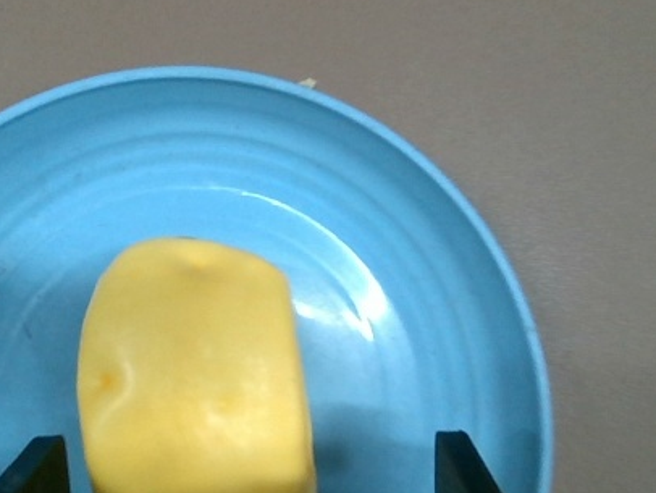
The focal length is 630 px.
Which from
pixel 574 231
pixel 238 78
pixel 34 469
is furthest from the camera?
pixel 574 231

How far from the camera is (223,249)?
157 millimetres

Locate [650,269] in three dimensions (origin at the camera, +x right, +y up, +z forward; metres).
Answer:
(0.102, -0.007, 0.204)

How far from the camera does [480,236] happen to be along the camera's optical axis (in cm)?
17.0

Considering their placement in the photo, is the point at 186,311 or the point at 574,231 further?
the point at 574,231

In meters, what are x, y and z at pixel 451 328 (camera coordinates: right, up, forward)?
(0.035, -0.023, 0.180)

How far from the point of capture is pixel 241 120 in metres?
0.176

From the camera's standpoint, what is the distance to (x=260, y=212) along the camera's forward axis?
18.2cm

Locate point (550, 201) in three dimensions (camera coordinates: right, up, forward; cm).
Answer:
(7.0, 1.5, 20.2)

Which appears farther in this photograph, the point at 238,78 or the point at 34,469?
the point at 238,78

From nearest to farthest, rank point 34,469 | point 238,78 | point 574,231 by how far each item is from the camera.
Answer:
1. point 34,469
2. point 238,78
3. point 574,231

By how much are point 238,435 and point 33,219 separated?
8.7 centimetres

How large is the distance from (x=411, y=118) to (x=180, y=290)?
0.314 ft

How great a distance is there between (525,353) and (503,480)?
3.6cm

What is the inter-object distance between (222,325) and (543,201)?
0.114 m

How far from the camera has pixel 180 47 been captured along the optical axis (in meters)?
0.193

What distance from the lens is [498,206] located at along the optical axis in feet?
0.657

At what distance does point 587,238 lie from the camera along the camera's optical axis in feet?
0.665

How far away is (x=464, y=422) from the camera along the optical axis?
0.179m

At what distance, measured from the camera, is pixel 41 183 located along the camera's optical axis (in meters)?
0.171

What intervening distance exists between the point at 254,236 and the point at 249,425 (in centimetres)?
6.0

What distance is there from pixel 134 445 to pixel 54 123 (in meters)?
0.089

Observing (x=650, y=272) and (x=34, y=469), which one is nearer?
(x=34, y=469)
